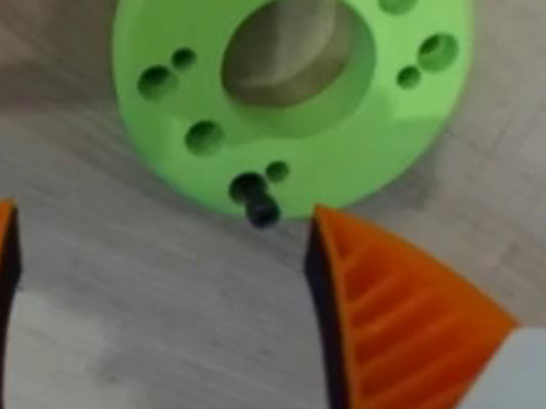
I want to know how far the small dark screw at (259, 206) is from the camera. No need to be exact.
9 inches
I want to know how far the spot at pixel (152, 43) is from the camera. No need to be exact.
8 inches
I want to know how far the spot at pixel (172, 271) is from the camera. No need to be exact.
11 inches
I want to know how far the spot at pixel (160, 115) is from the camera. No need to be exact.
9 inches
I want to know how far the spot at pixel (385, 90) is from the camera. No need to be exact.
9 inches
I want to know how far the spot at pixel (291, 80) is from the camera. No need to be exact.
10 inches
